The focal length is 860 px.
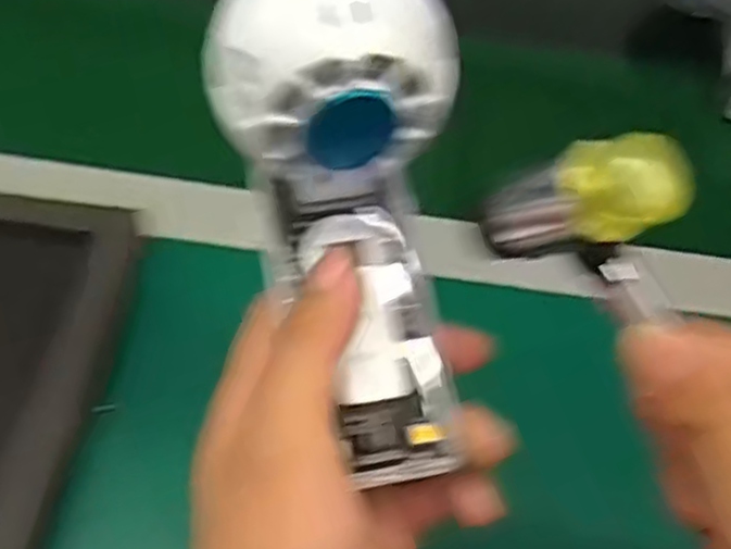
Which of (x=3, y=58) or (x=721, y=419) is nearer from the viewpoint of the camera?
(x=721, y=419)

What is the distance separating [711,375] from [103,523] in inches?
9.40

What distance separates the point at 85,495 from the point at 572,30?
0.568m

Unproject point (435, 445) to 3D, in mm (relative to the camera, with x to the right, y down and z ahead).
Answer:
(21, 51, 258)

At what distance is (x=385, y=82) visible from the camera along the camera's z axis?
0.716ft

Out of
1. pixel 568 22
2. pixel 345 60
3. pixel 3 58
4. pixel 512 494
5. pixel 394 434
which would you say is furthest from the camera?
pixel 568 22

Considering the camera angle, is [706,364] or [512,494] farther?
[512,494]

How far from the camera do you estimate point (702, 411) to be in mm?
225

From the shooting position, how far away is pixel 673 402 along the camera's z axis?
229 mm

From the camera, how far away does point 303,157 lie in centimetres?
22.9

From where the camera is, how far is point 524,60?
770mm

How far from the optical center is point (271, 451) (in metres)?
0.225

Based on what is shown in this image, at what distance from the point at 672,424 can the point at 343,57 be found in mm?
129

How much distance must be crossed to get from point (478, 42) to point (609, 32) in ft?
0.411

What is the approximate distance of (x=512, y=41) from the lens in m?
0.772

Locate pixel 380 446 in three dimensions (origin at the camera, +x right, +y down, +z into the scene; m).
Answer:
(0.004, 0.051, 0.255)

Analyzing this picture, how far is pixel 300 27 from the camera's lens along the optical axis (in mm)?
211

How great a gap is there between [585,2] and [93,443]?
0.555 m

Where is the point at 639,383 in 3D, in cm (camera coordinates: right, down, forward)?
(7.3, 2.9, 23.4)

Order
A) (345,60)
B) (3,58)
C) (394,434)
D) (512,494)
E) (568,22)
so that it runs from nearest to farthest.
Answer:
(345,60)
(394,434)
(512,494)
(3,58)
(568,22)

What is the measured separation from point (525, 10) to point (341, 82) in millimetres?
591

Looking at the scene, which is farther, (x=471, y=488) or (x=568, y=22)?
(x=568, y=22)

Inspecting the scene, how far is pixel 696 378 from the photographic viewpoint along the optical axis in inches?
8.86
